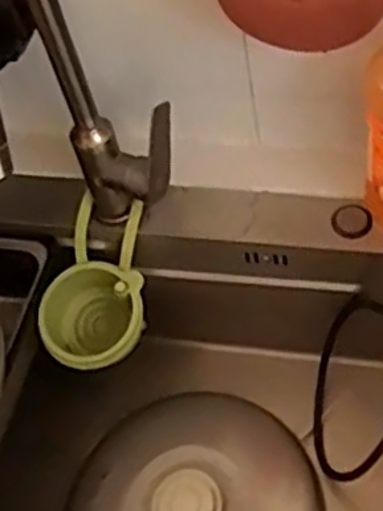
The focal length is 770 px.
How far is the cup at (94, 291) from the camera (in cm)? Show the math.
Edge pixels: (87, 192), (61, 364)
Physical size ≈ 17.7 cm
Size in the image = √((87 - 61)² + (364 - 192)²) = 174 px
Depth = focal length × physical size / size in the image = 770 × 17.7 / 174 = 78.3 cm
